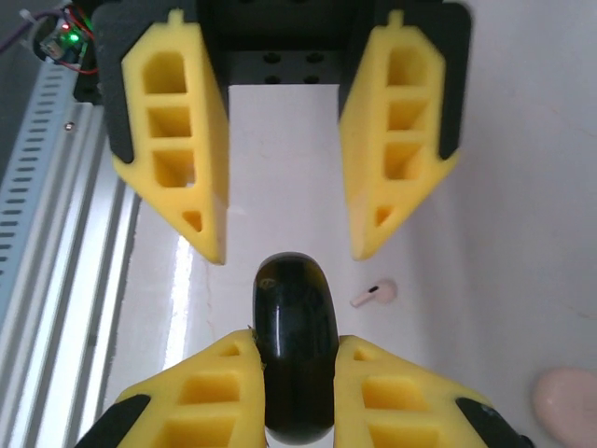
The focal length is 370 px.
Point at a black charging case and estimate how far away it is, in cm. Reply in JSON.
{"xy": [295, 299], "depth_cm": 8.1}
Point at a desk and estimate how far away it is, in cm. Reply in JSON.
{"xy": [522, 187], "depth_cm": 30.5}
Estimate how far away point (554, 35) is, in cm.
36.6
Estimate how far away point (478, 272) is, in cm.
28.1
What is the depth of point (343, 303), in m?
0.277
